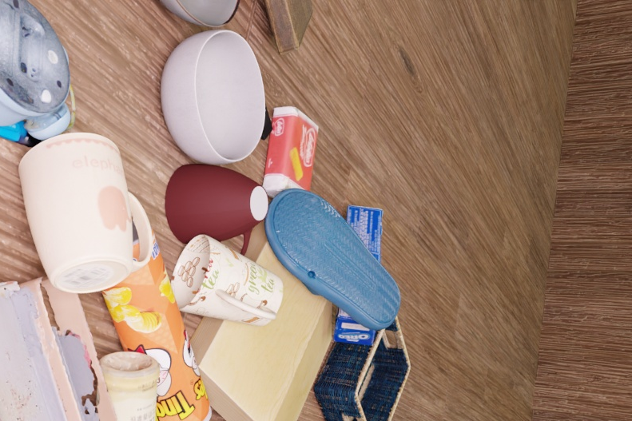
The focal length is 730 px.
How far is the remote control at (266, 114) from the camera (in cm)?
87.5
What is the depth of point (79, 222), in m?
0.543
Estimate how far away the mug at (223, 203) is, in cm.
77.5
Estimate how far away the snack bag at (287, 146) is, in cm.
94.2
